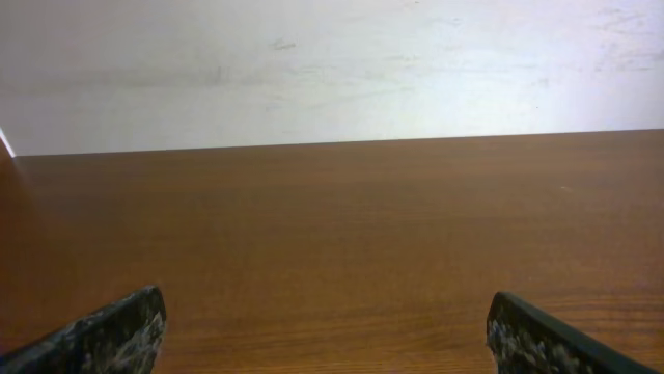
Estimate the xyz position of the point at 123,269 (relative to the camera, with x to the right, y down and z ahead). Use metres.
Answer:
(-0.220, 0.086, 0.353)

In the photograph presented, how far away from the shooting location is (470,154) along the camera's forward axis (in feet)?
1.858

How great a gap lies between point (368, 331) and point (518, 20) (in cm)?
53.7

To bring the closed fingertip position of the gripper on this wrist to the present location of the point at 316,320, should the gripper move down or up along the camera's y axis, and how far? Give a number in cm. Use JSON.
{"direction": "down", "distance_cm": 8.2}

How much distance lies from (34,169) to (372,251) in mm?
586

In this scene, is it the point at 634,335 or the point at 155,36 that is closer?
the point at 634,335

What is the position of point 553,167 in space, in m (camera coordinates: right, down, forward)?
(0.343, -0.031, 0.519)

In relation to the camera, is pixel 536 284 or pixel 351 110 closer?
pixel 536 284

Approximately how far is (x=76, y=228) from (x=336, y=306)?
350 mm

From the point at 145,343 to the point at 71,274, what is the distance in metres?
0.350

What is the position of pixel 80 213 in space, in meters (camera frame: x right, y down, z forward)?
(-0.337, 0.034, 0.446)

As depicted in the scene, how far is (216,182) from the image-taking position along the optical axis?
1.668 ft

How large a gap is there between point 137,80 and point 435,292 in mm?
559

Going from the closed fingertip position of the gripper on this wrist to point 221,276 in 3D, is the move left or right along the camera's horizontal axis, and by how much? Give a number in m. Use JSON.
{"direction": "left", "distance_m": 0.111}

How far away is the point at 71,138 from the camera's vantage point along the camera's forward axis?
602 millimetres

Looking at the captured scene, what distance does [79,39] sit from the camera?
0.522 meters

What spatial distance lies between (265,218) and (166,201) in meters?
0.152

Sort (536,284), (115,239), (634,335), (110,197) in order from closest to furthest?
(634,335) → (536,284) → (115,239) → (110,197)

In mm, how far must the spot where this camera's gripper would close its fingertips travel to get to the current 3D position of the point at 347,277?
247

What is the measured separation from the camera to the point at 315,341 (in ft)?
0.902

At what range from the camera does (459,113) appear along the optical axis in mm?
611

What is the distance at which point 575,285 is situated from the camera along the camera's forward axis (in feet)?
1.045

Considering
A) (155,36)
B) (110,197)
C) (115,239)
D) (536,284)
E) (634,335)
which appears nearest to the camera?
(634,335)

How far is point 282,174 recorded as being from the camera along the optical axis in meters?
0.526

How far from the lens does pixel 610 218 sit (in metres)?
0.405

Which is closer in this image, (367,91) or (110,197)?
(110,197)

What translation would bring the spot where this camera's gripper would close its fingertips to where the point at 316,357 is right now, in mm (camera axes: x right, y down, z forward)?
(-11, 99, 167)
